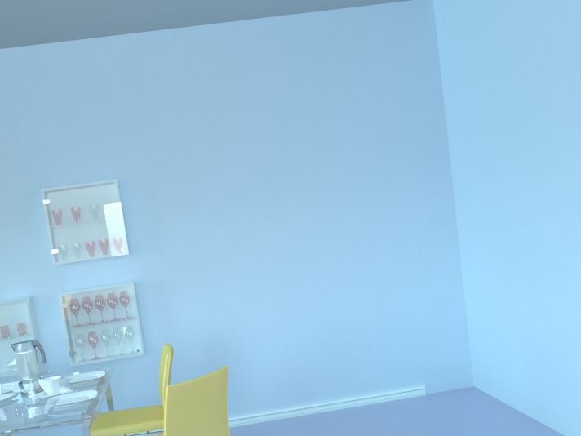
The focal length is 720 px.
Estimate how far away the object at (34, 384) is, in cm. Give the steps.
Edges: (18, 383), (50, 373)
True size ≈ 16.7 cm
Size in the image = √((50 - 18)² + (383 - 373)²) = 34 px
Distance from the camera = focal length × true size / size in the image = 720 × 16.7 / 34 = 353.6 cm
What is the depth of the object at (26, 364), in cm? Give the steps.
Edges: (26, 341), (36, 381)
True size ≈ 22.7 cm
Size in the image = √((36 - 26)² + (381 - 341)²) = 41 px
Distance from the camera = focal length × true size / size in the image = 720 × 22.7 / 41 = 398.6 cm
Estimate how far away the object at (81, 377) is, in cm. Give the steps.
Edges: (61, 380), (105, 375)
True size ≈ 22.6 cm
Size in the image = √((105 - 61)² + (380 - 375)²) = 44 px
Distance from the camera = focal length × true size / size in the image = 720 × 22.6 / 44 = 369.8 cm
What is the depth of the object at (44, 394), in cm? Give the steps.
Edges: (30, 398), (70, 387)
True size ≈ 19.9 cm
Size in the image = √((70 - 30)² + (398 - 387)²) = 41 px
Distance from the camera = focal length × true size / size in the image = 720 × 19.9 / 41 = 349.5 cm
